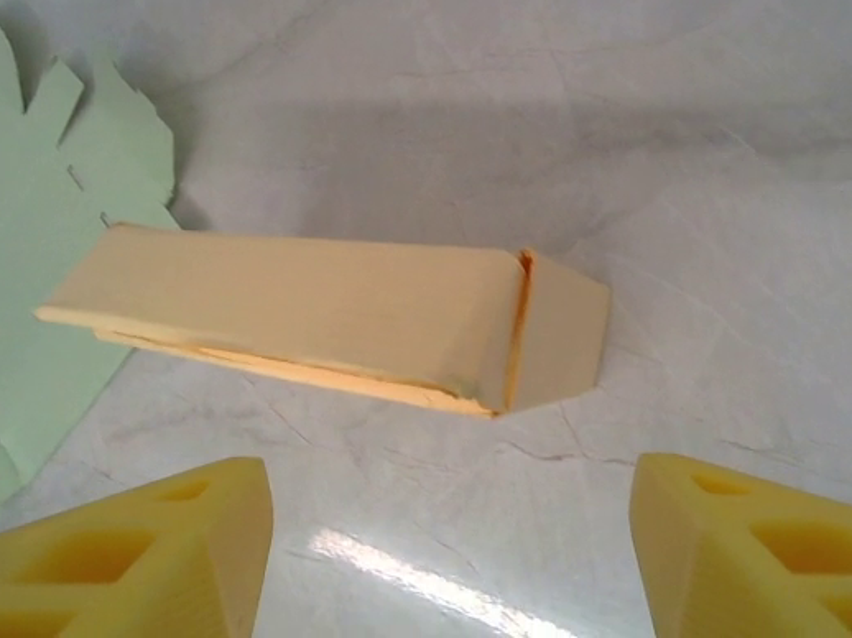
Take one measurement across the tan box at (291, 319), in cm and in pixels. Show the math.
True span ≈ 18.6 cm
Endpoints: (47, 303), (602, 340)
Apparent span = √((602 - 47)² + (340 - 303)²) = 556 px
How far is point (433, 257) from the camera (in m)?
0.164
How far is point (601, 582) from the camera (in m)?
0.237
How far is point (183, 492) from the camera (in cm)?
8.0
